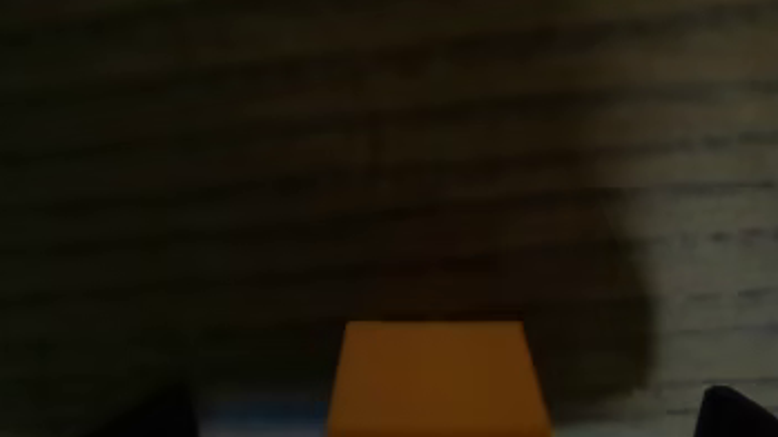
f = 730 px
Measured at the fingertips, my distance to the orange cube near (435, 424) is 0.6 inches.
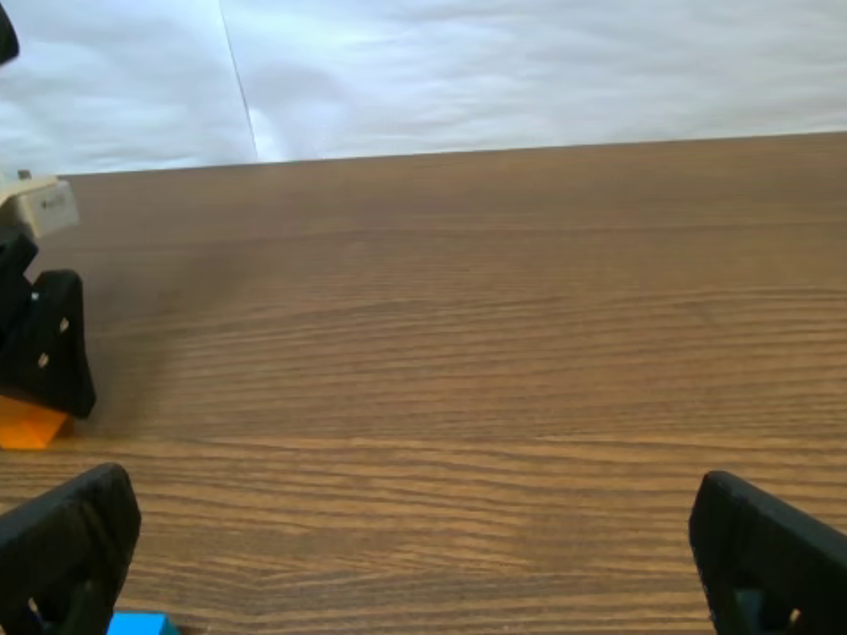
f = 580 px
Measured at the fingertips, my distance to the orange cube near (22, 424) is 11.8 inches.
